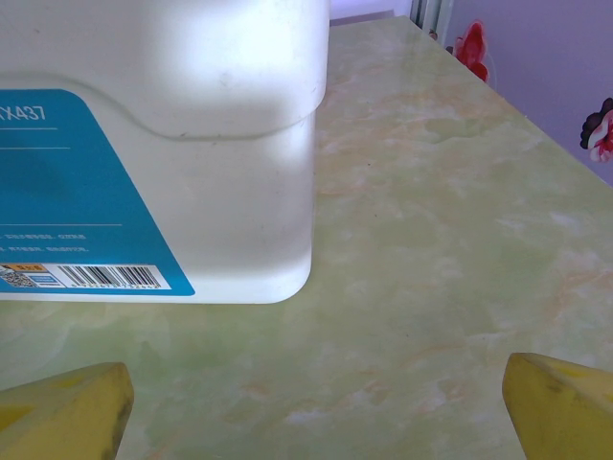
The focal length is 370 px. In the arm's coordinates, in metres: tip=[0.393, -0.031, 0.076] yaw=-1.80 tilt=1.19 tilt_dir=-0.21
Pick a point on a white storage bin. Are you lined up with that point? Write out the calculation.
White storage bin: pixel (145, 144)
Spot straight below the gripper: (324, 445)
Offset right in the image ~ -0.042 m
Offset up in the image ~ 0.047 m
Image right, in the arm's axes = (cos(yaw), sin(yaw)) = (cos(-1.80), sin(-1.80)) = (-0.227, -0.974)
Image up, in the arm's axes = (-sin(yaw), cos(yaw)) = (0.974, -0.227)
Move = offset right * image right + offset up * image up = -0.042 * (-0.227, -0.974) + 0.047 * (0.974, -0.227) = (0.055, 0.030) m
Goal = tip + move = (0.393, -0.031) + (0.055, 0.030) = (0.448, -0.001) m
Length of the move = sqrt(0.055**2 + 0.030**2) = 0.063 m
Lined up (within 0.02 m)? 0.063 >= 0.02, so no
